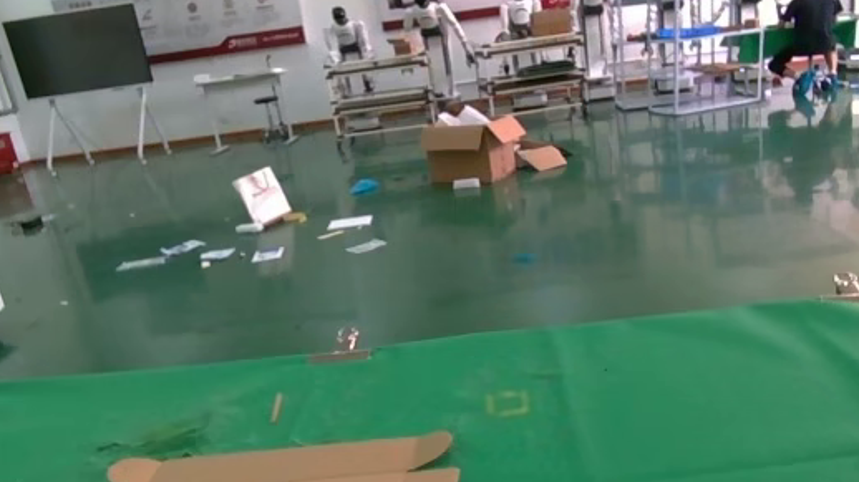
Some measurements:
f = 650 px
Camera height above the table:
0.342 m
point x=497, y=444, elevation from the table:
0.000 m
